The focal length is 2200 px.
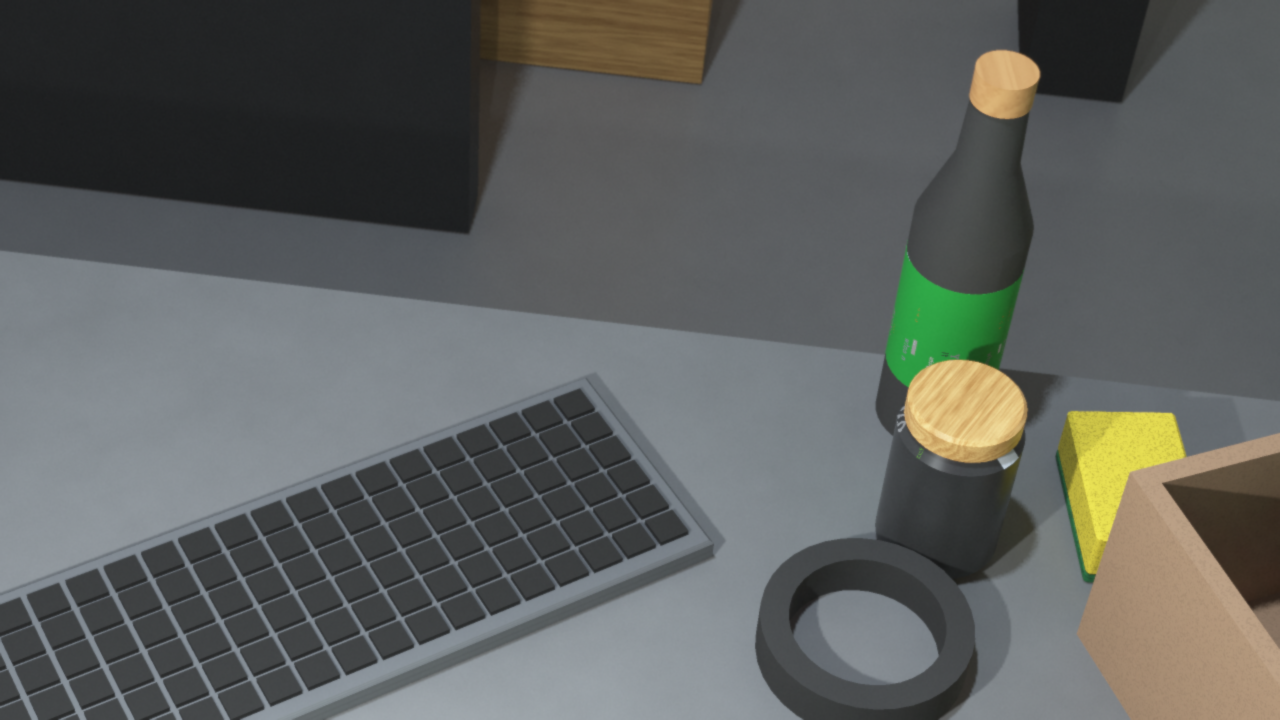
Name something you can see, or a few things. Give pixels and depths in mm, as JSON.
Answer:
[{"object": "bottle", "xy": [966, 239], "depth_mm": 1067}, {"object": "keyboard", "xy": [354, 576], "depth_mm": 1062}]

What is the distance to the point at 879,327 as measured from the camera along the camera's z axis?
83.67 inches

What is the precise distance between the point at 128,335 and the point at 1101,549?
527 millimetres

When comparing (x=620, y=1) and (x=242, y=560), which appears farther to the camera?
(x=620, y=1)

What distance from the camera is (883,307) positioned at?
7.039ft

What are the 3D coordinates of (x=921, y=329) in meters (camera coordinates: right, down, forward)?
(0.143, -0.015, 1.114)

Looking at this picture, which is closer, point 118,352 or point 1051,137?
point 118,352

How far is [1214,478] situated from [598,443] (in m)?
0.31

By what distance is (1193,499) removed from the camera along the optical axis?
101.8cm

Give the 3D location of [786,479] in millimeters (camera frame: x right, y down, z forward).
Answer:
(76, 62, 1147)

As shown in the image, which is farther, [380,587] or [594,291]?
[594,291]

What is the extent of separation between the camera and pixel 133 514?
1103 millimetres

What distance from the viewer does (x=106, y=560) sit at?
106.3cm

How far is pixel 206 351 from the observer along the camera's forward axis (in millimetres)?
1186

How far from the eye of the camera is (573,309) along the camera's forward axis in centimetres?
211.6

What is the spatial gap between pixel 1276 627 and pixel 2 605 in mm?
620

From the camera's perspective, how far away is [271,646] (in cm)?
103.0

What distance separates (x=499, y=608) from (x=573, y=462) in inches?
4.01
